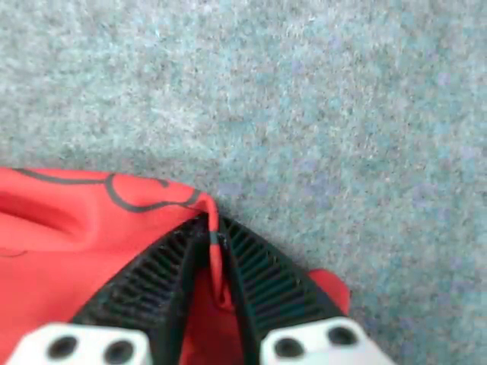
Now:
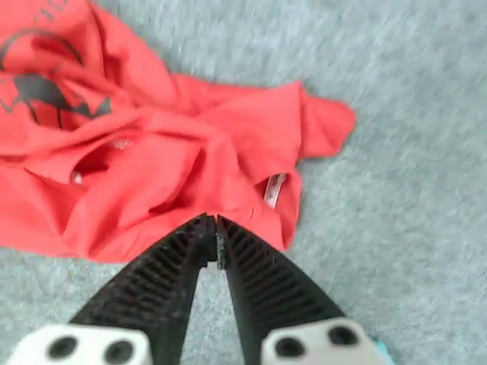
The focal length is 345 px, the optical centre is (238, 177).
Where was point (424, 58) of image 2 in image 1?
[444, 157]
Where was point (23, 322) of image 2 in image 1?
out of view
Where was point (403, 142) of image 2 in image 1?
[457, 311]
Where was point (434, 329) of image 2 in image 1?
out of view
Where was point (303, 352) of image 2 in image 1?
on the gripper
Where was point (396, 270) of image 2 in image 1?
out of view
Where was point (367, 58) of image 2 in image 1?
[337, 192]
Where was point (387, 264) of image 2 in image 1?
out of view
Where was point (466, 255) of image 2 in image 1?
out of view
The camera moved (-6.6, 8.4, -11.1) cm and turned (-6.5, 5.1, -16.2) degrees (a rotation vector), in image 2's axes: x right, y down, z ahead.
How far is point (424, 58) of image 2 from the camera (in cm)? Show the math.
Same point in image 1: (444, 157)
Lens distortion: small
With the camera's turn undone = (444, 157) rotated by (6.5, -5.1, 16.2) degrees = (408, 172)
Disparity in y = 172 - 58 = 114 px
Pixels from centre = 172 - 177 = -5 px
Depth = (focal length * move down - pixels from centre * move ahead) / disparity = (345 * 8.4 - (-5) * (-11.1)) / 114 = (2898 - 55.5) / 114 = 2842.5 / 114 = 24.9 cm
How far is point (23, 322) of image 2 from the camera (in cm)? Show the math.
Same point in image 1: out of view, so can't triangulate
Depth: about 25.9 cm
